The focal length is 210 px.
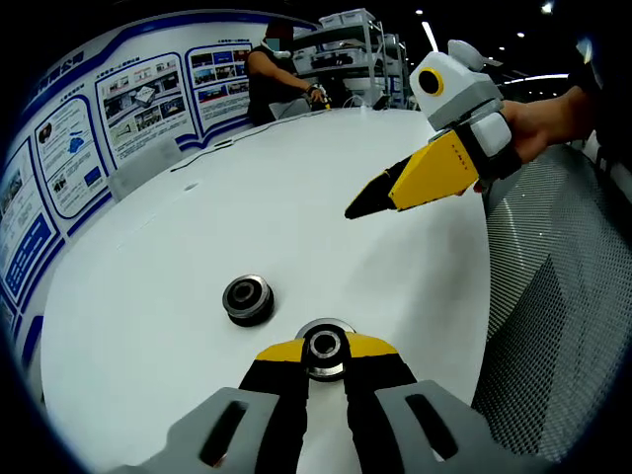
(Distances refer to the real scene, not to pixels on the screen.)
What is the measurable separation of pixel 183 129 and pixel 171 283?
2241 millimetres

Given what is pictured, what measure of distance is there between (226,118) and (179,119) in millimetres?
625

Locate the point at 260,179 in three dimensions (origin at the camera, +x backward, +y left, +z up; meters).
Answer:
(-0.390, 0.121, 0.126)

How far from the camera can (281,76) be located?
1.069m

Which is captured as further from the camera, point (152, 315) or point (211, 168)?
point (211, 168)

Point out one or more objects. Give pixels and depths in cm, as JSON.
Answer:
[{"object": "wheel", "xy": [249, 297], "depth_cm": 15.1}]

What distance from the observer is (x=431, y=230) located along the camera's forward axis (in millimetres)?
216

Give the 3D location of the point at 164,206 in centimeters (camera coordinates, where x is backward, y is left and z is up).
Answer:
(-38.7, 37.0, 8.4)

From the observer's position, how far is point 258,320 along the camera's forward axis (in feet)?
0.504

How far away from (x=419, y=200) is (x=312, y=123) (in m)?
0.975

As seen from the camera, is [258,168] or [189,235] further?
[258,168]

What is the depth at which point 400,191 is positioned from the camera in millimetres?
82

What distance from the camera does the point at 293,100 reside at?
1.398m

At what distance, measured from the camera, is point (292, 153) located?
501 millimetres

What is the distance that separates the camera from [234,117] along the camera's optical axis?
2064 millimetres

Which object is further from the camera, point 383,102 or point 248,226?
point 383,102

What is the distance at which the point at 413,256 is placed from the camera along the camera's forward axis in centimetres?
19.2

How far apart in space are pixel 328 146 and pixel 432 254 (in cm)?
42.8
